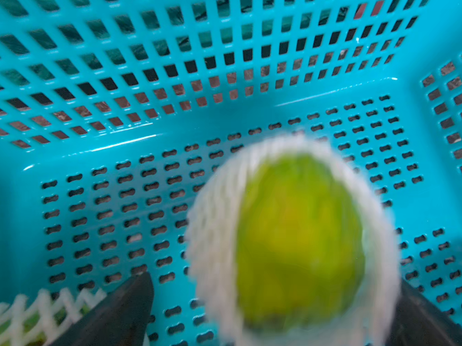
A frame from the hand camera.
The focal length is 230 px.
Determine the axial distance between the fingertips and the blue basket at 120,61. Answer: The blue basket at 120,61 is 2.3 inches ahead.
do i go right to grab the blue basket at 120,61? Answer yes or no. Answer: No
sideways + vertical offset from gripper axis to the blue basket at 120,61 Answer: Shift 2.8 inches left and 3.0 inches up.
